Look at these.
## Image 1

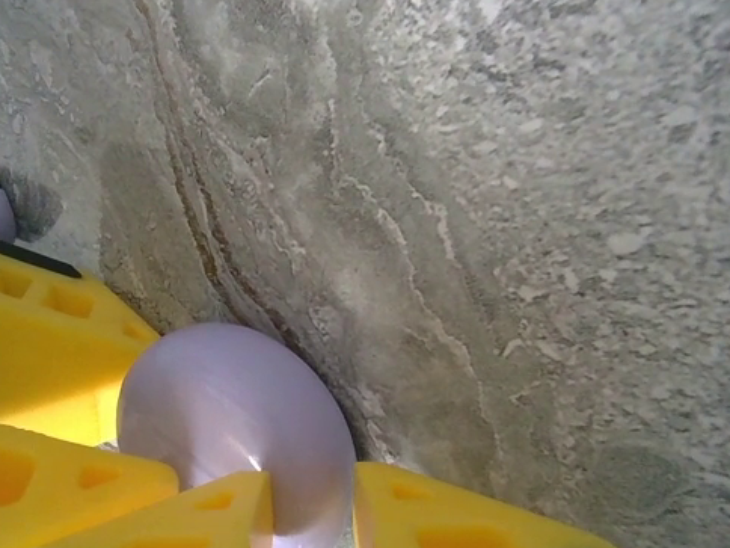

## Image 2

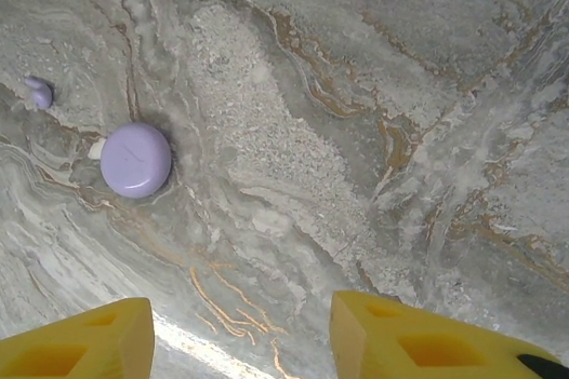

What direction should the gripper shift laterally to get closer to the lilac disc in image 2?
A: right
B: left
B
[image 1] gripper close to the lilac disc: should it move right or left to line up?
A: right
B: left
B
